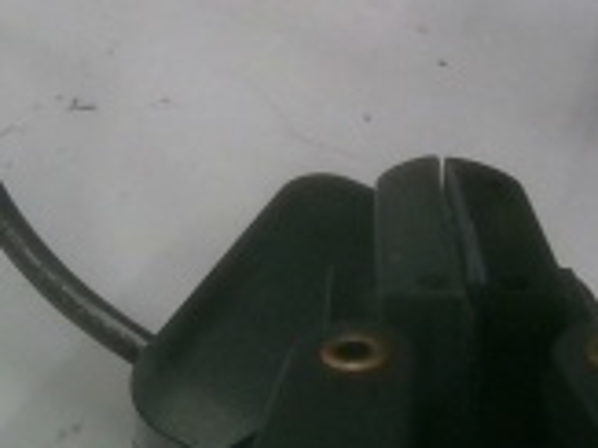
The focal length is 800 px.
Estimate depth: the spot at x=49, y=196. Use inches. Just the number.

8.4

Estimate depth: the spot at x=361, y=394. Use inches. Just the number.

2.6

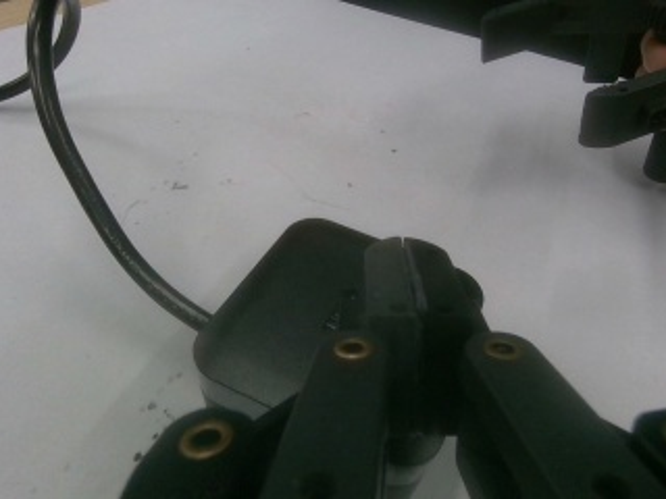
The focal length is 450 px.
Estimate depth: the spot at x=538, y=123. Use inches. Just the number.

12.5

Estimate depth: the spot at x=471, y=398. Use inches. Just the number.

2.6

